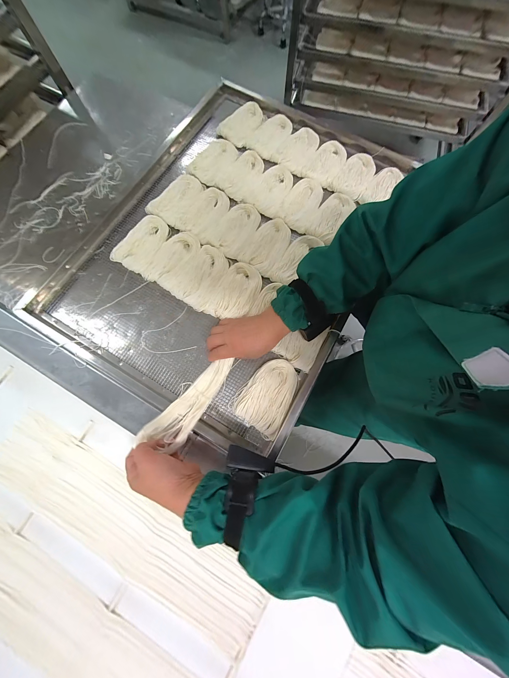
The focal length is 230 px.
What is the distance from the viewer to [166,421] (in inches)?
15.45

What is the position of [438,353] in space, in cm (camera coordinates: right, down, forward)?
(19.0, 1.5, 23.6)

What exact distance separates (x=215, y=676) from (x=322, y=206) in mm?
874

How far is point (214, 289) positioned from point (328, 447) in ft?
2.898

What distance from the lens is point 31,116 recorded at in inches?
28.92

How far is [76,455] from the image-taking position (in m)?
0.405

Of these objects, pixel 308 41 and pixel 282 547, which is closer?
pixel 282 547

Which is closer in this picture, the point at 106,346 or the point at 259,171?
the point at 106,346

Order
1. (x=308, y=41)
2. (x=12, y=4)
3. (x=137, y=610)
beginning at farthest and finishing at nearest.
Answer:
(x=308, y=41)
(x=12, y=4)
(x=137, y=610)

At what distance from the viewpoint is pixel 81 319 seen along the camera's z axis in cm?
48.3

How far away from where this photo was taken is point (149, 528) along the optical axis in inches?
15.04

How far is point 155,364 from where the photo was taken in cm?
46.5

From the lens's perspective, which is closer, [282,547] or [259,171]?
[282,547]

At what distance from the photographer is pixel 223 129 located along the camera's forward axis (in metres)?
0.599

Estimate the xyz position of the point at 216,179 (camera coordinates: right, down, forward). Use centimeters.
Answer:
(-9.5, -39.7, 56.6)

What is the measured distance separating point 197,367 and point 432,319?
0.386 metres

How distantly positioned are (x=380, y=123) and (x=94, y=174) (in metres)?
1.338

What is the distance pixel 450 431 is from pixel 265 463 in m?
0.229

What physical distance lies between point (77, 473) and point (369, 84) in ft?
5.781

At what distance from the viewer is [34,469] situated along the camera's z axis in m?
0.400

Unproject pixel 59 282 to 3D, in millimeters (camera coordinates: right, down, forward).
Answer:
(-430, -126, 504)

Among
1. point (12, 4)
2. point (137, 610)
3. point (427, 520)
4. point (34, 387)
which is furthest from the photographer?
point (12, 4)

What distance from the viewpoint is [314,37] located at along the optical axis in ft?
3.283
